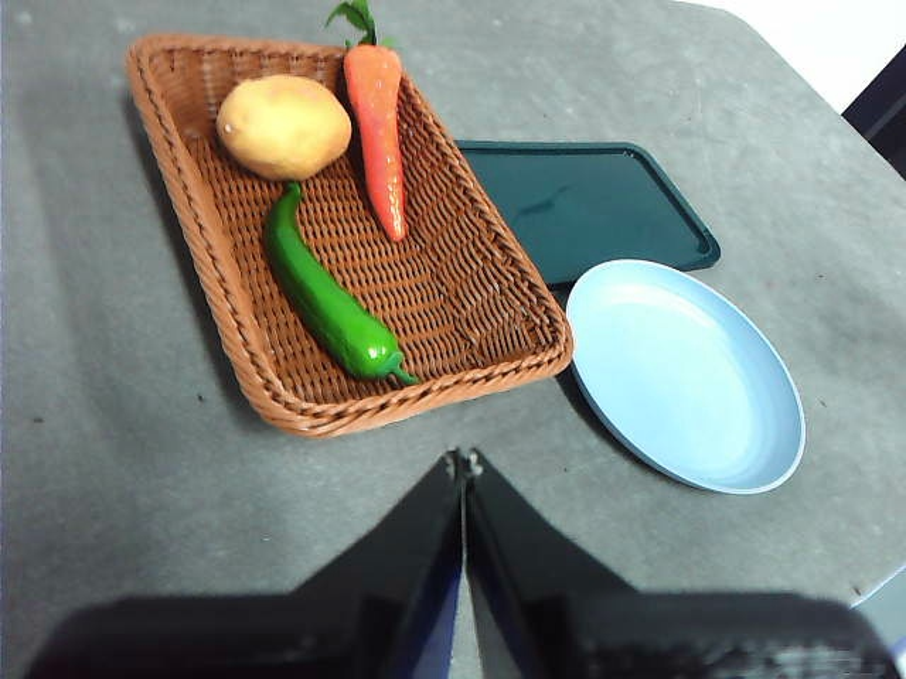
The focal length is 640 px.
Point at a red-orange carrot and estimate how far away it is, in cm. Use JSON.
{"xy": [373, 67], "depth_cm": 44.2}
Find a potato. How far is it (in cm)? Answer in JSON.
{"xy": [285, 126], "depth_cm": 39.5}
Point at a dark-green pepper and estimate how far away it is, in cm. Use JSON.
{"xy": [360, 343], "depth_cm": 34.7}
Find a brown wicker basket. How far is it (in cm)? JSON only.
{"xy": [470, 310], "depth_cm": 41.7}
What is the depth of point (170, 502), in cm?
30.4
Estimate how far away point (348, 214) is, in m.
0.442
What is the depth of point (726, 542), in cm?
41.6
